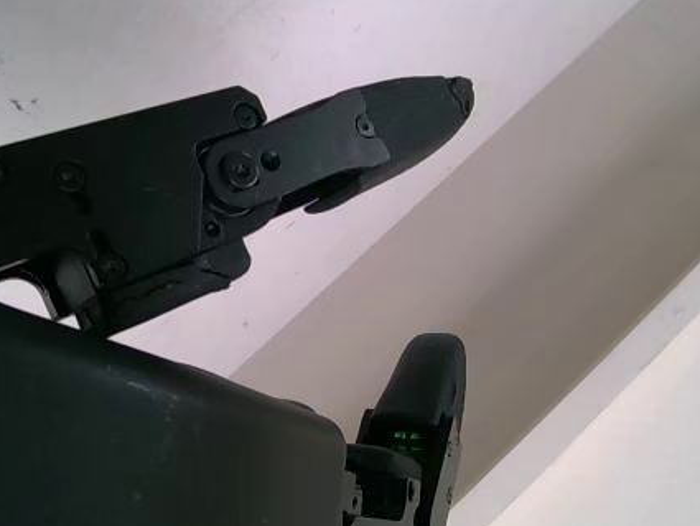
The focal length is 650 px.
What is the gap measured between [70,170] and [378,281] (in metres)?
0.621

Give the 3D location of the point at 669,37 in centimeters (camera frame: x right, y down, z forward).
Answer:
(36.2, -25.7, 76.3)

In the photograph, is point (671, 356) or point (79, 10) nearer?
point (79, 10)

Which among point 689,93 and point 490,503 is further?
point 689,93

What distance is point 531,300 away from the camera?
2.409 ft

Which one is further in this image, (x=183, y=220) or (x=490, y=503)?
(x=490, y=503)

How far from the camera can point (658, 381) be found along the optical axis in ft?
2.293

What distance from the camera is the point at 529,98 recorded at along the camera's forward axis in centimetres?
72.0

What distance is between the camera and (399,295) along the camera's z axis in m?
0.702

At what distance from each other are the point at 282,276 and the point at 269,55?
0.865 ft

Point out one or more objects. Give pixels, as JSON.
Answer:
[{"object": "pale wall", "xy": [679, 160]}]

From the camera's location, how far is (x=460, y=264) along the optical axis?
0.719m

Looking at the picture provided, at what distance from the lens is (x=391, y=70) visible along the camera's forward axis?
0.458m

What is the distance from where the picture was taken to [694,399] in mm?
709

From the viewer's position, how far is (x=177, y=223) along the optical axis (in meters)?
0.087

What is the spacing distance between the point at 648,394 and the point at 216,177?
0.705 m

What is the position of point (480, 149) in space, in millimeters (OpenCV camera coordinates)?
(140, -124, 718)

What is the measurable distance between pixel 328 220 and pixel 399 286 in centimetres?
16.5
